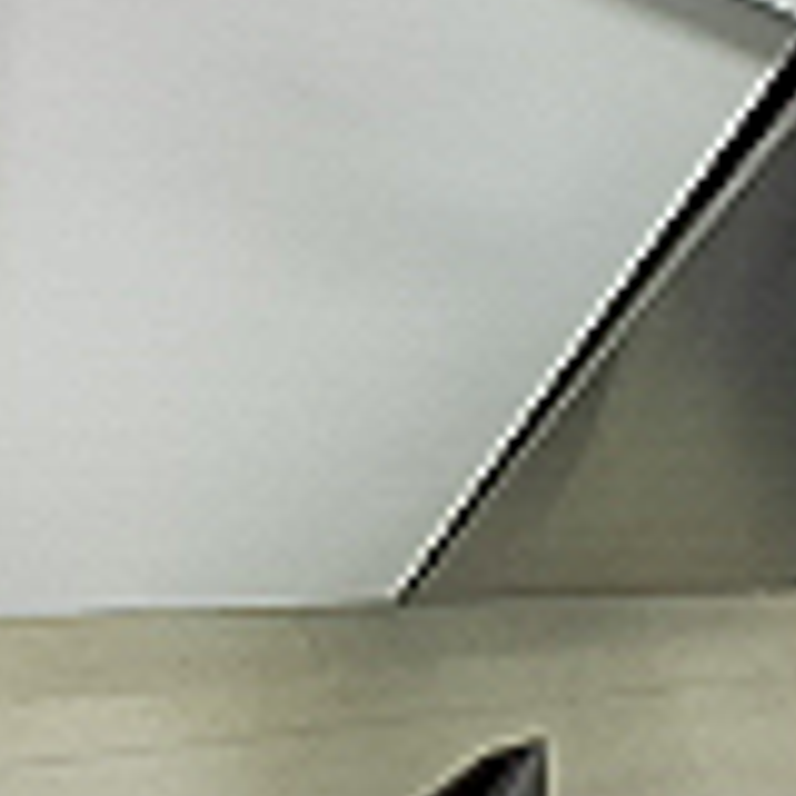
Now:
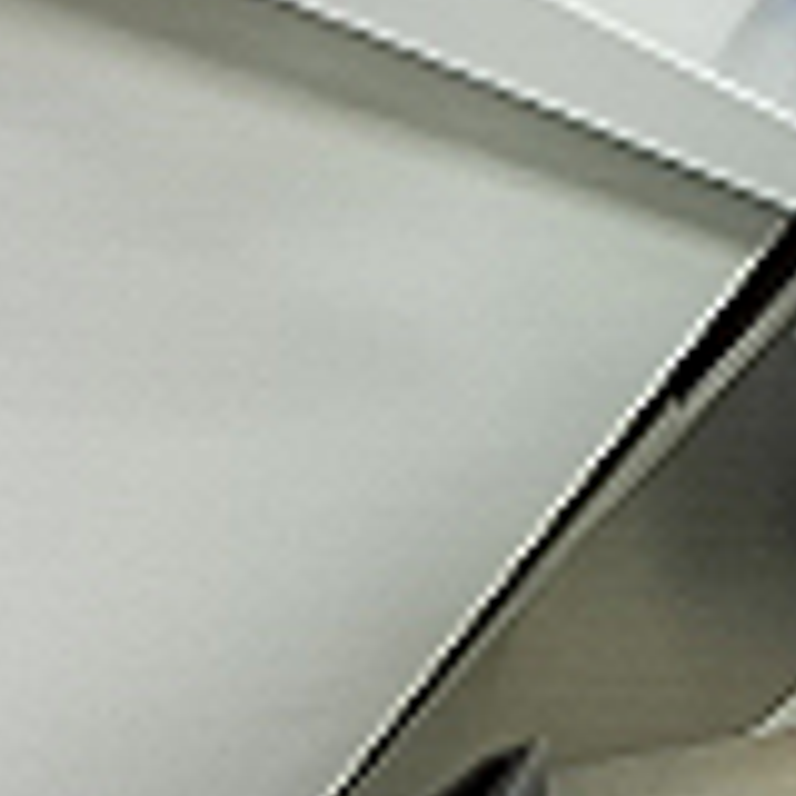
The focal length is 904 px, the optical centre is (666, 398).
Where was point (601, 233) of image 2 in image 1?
[622, 33]
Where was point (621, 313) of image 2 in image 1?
[647, 116]
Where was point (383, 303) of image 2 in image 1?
[433, 86]
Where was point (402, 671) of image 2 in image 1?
[471, 457]
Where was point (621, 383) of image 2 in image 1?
[652, 188]
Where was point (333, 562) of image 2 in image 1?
[405, 337]
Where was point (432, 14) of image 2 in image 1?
out of view
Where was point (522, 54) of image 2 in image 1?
out of view
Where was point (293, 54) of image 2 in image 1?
out of view
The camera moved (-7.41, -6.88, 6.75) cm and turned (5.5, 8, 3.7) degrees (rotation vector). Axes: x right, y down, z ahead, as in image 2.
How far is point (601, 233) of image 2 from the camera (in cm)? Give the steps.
Same point in image 1: (622, 33)
Lens distortion: small
Without the rotation = (622, 33) rotated by (-5.5, -8, -3.7) degrees = (477, 132)
Shift in x = 477 - 601 = -124 px
Pixels from centre = 477 - 666 = -189 px
Depth = (focal length * move right - pixels from centre * move ahead) / shift = (904 * (-7.41) - (-189) * 6.75) / (-124) = (-6698.64 - (-1275.75)) / (-124) = -5422.89 / (-124) = 43.7 cm
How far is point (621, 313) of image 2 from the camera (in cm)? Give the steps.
Same point in image 1: (647, 116)
Lens distortion: small
Without the rotation = (647, 116) rotated by (-5.5, -8, -3.7) degrees = (506, 211)
Shift in x = 506 - 621 = -115 px
Pixels from centre = 506 - 666 = -160 px
Depth = (focal length * move right - pixels from centre * move ahead) / shift = (904 * (-7.41) - (-160) * 6.75) / (-115) = (-6698.64 - (-1080)) / (-115) = -5618.64 / (-115) = 48.9 cm
